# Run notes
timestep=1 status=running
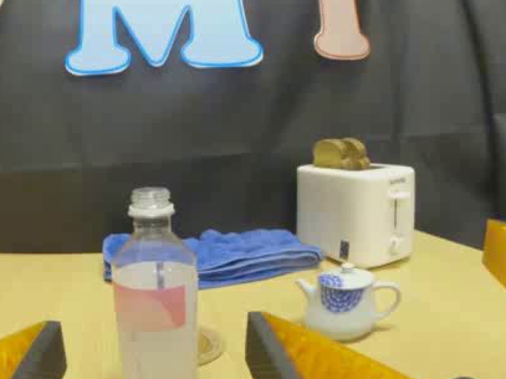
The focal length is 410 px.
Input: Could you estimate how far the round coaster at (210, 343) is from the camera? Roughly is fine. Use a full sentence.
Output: The round coaster at (210, 343) has a depth from the camera of 39 centimeters.
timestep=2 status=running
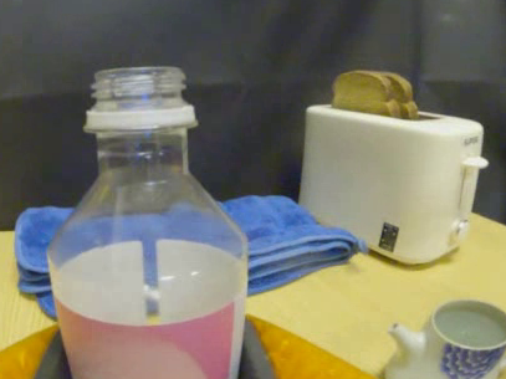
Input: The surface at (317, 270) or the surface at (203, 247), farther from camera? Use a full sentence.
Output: Of the surface at (317, 270) and the surface at (203, 247), the one sitting further away is the surface at (317, 270).
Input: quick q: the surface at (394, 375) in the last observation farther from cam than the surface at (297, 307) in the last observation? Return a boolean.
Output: False
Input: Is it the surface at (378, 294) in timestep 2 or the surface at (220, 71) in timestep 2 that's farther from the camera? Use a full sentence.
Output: Measured from the camera, the farther of the surface at (378, 294) in timestep 2 and the surface at (220, 71) in timestep 2 is the surface at (220, 71) in timestep 2.
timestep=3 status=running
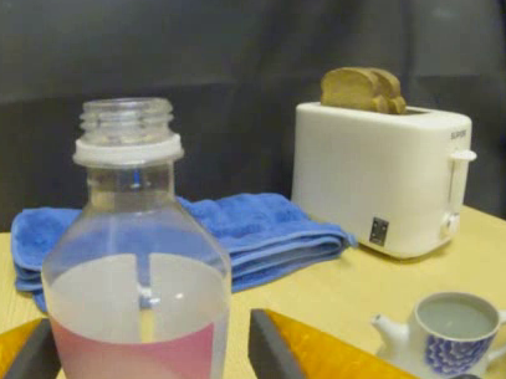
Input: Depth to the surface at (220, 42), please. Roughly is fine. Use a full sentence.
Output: The surface at (220, 42) has a depth from the camera of 46 centimeters.
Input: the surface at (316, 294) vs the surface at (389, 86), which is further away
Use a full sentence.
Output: Comparing how far the surface at (316, 294) and the surface at (389, 86) are from the camera, the farther is the surface at (389, 86).
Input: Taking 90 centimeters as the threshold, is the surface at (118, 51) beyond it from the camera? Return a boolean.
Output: False
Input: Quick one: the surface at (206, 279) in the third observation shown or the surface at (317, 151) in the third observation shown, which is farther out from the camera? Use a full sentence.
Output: Of the surface at (317, 151) in the third observation shown and the surface at (206, 279) in the third observation shown, the camera is farther from the surface at (317, 151) in the third observation shown.
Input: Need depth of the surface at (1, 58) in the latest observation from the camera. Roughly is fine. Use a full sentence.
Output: The camera is separated from the surface at (1, 58) in the latest observation by 35 centimeters.
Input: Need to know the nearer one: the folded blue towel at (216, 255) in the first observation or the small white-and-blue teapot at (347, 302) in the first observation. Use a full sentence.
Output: Comparing how far the folded blue towel at (216, 255) in the first observation and the small white-and-blue teapot at (347, 302) in the first observation are from the camera, the nearer is the small white-and-blue teapot.
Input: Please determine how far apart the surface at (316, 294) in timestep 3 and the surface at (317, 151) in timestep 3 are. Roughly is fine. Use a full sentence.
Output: Measured point to point, the surface at (316, 294) in timestep 3 and the surface at (317, 151) in timestep 3 are 20 centimeters apart.
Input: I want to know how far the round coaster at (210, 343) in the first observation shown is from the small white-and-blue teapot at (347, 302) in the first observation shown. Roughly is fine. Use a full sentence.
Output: The distance from the round coaster at (210, 343) in the first observation shown to the small white-and-blue teapot at (347, 302) in the first observation shown is 15 centimeters.
